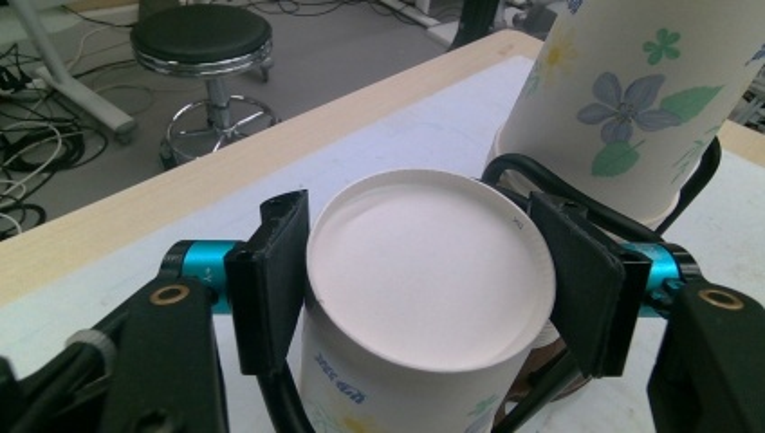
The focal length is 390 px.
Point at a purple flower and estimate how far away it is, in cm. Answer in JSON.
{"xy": [625, 110], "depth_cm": 11.3}
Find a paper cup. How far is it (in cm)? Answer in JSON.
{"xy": [428, 305], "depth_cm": 8.3}
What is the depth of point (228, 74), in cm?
88.3
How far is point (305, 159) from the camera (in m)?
0.319
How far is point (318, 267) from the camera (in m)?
0.087
